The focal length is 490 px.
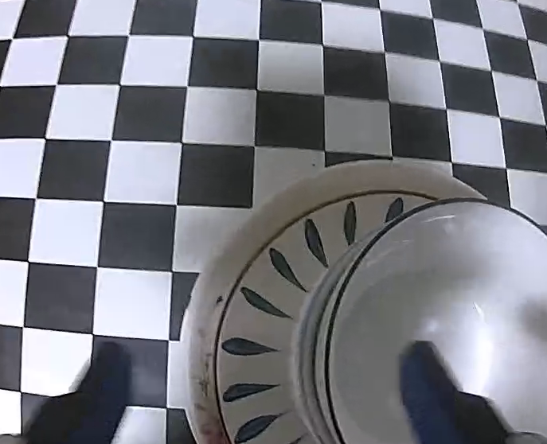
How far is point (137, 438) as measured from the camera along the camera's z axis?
0.243 m

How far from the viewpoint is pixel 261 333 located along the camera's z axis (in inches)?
9.24

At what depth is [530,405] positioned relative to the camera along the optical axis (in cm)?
15.2

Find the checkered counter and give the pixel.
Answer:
(117, 93)

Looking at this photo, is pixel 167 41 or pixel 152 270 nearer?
pixel 152 270

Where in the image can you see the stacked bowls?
(451,340)

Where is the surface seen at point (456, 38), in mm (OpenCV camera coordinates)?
(135, -135, 324)

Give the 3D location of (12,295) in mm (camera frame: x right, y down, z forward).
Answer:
(-151, 43, 251)

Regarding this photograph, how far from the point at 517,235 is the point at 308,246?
103 millimetres

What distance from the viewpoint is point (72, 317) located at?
0.832ft

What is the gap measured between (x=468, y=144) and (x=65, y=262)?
26.3 cm

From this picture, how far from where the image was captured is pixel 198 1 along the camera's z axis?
12.08 inches

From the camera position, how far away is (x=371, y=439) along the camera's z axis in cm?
14.0

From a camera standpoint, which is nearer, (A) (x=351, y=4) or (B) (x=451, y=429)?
(B) (x=451, y=429)

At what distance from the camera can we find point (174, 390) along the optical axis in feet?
0.824

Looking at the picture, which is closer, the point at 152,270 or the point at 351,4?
the point at 152,270

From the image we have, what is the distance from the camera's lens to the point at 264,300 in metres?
0.235

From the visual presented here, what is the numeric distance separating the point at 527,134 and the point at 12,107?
0.352 meters

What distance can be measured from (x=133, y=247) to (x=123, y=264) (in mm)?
11
